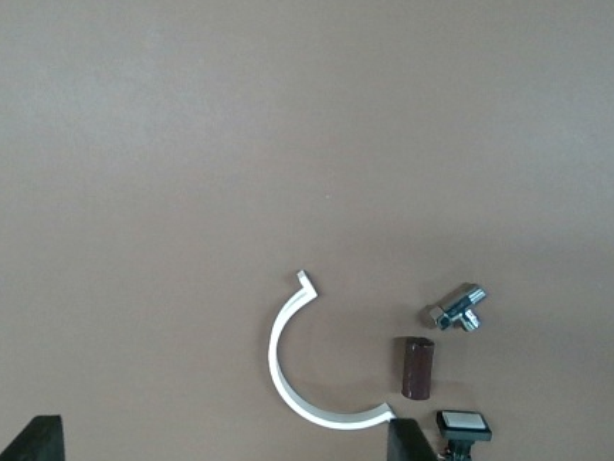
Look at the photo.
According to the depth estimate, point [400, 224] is 23.2 in from the camera.
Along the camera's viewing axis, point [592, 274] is 23.6 in out.
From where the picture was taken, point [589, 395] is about 24.3 in away.
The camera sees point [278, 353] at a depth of 23.8 in.
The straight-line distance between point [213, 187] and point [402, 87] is 8.7 in.
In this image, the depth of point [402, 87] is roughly 22.5 in.
